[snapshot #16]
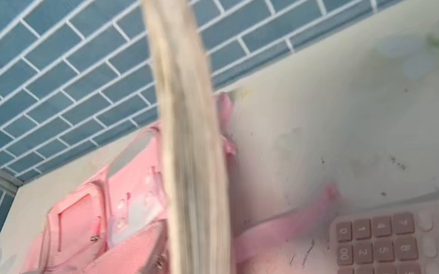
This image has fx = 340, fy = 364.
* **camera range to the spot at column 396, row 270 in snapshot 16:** 278 mm
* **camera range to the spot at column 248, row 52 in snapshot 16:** 582 mm
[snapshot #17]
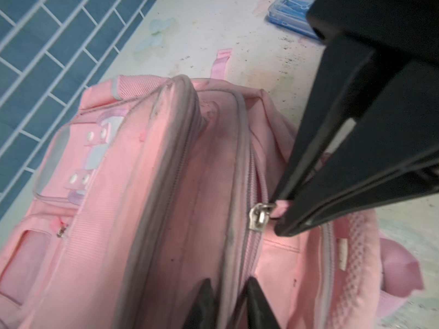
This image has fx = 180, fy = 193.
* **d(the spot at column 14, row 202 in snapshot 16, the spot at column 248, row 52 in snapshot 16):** 664 mm
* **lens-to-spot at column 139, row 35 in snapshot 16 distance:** 564 mm
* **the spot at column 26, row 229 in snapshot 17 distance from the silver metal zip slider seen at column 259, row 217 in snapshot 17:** 317 mm
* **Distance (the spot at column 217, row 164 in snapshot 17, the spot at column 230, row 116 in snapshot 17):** 36 mm
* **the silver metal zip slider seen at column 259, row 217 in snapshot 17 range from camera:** 95 mm
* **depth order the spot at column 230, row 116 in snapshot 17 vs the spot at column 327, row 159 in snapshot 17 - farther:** The spot at column 230, row 116 in snapshot 17
